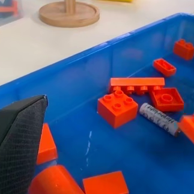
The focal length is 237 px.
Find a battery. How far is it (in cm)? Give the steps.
Location: (160, 118)
Endpoints: (140, 106), (179, 131)
Size in pixels = √((179 − 140)² + (131 − 106)²) = 46 px
Actual size ≈ 4.7 cm
Distance = focal length × actual size ÷ size in pixels = 237 × 4.7 ÷ 46 = 24.2 cm
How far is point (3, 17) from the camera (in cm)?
44.4
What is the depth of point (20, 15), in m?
0.474
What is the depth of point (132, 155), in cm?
21.8
